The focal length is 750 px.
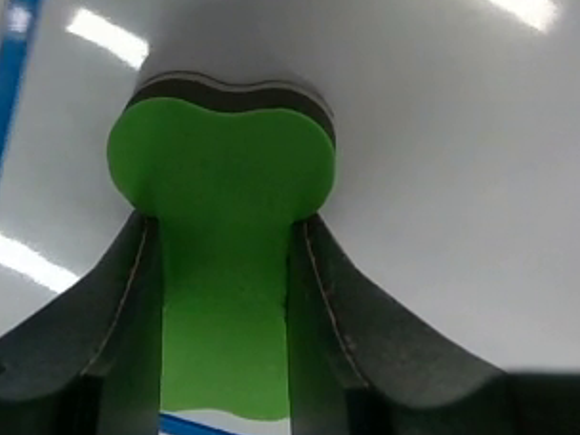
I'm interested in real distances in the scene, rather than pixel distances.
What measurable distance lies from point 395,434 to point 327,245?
0.08 m

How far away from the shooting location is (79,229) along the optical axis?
0.16 metres

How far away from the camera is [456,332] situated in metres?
0.18

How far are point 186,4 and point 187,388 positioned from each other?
0.08 m

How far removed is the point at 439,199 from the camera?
159 millimetres

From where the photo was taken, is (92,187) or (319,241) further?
(92,187)

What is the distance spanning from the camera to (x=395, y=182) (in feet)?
0.51

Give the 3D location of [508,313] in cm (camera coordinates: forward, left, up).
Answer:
(17.5, -4.9, -2.1)

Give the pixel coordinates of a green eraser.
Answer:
[224, 174]

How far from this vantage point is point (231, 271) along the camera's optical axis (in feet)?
0.47

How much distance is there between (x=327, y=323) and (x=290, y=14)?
0.224 ft

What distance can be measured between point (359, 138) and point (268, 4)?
0.03 meters

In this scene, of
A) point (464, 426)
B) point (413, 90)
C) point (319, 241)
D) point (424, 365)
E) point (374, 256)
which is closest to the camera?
point (464, 426)

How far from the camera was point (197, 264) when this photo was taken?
14.3 centimetres

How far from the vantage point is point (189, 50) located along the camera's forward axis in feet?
0.46

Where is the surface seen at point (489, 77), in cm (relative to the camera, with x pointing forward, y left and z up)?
(14.5, -3.8, 2.7)

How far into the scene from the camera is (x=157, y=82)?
13.6 cm

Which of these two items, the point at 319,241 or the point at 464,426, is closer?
the point at 464,426
